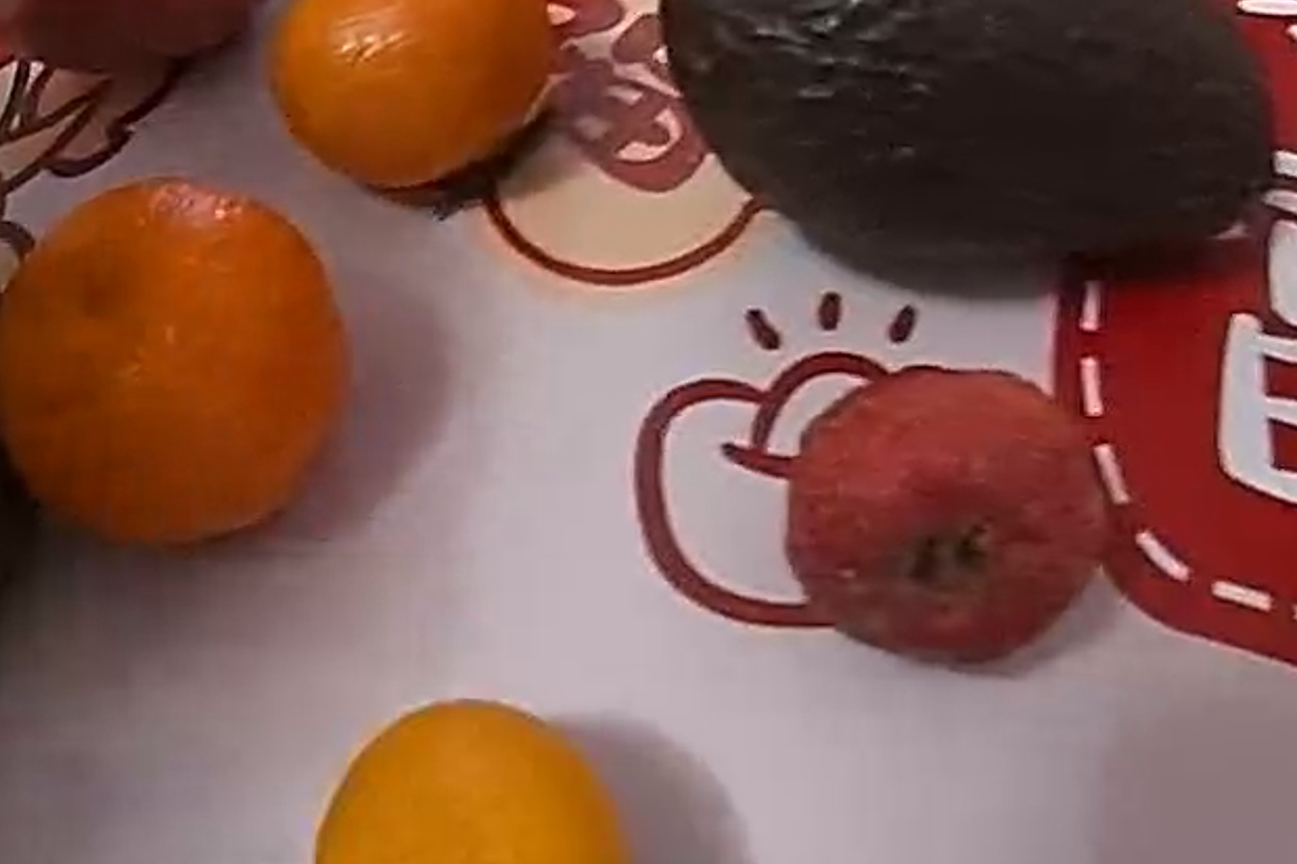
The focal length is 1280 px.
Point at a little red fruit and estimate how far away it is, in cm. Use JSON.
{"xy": [948, 507], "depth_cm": 11.6}
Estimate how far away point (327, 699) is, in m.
0.15
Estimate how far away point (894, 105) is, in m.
0.13
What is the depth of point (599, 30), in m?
0.19
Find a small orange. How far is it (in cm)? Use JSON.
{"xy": [170, 356], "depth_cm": 13.8}
